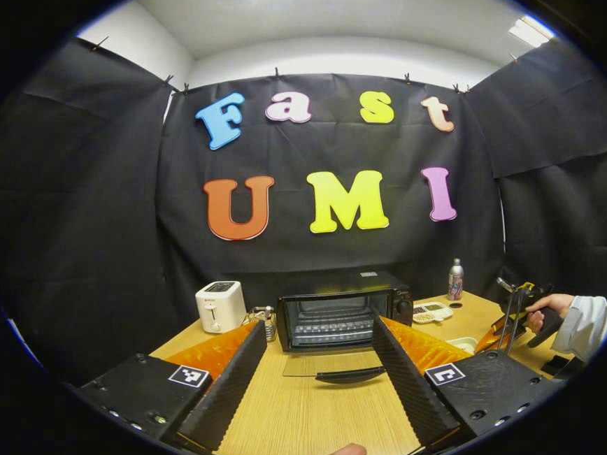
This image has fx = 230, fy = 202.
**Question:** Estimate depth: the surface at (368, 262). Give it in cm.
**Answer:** about 86.8cm

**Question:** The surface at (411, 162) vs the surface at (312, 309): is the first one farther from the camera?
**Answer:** yes

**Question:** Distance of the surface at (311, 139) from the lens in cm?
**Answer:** about 96.5cm

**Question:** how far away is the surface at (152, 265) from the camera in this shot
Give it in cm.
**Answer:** about 78.3cm

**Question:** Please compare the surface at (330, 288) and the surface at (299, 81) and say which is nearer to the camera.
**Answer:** the surface at (330, 288)

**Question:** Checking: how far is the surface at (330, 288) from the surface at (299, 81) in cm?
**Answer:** about 115.9cm

